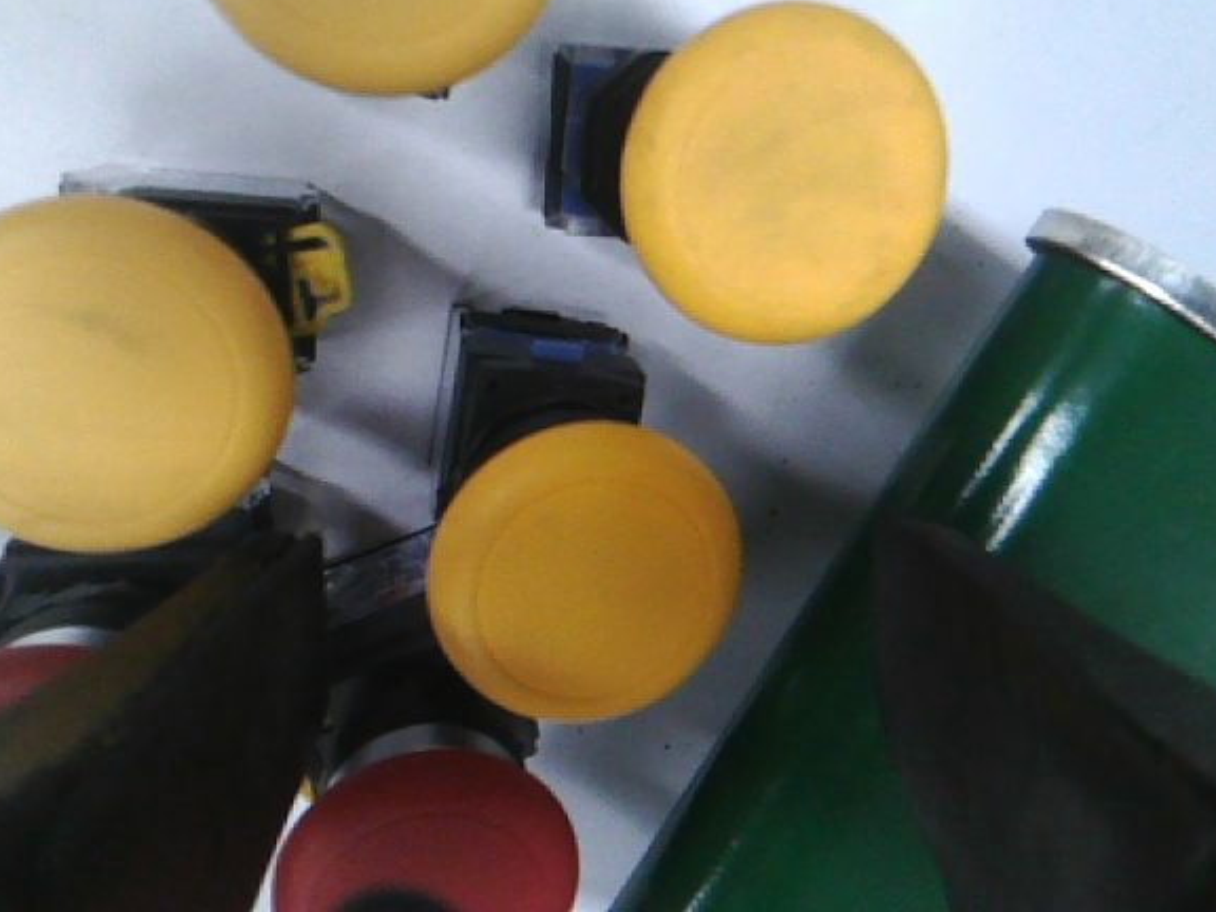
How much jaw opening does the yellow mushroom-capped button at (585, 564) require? 38 mm.
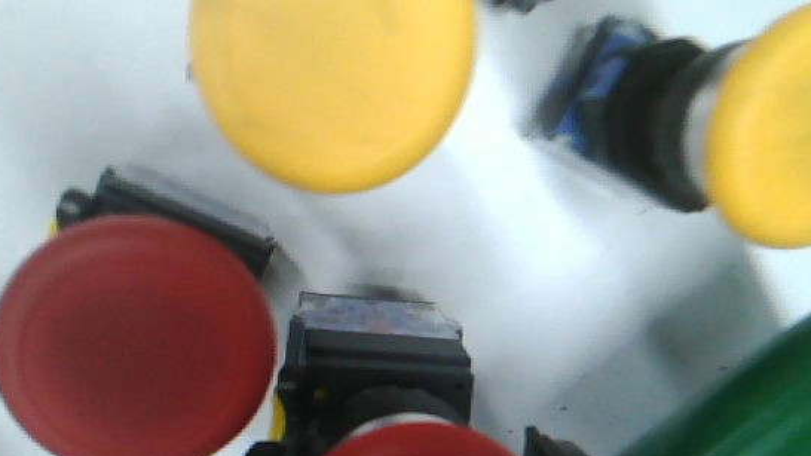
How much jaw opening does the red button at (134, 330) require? 37 mm.
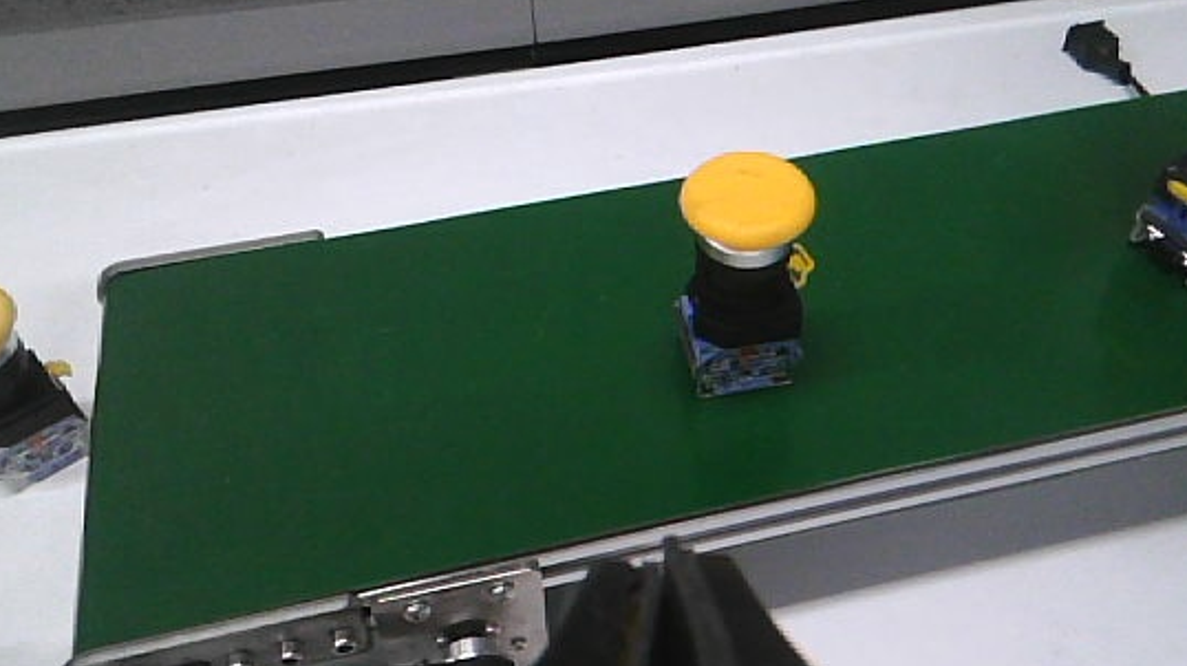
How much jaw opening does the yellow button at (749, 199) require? 38 mm.
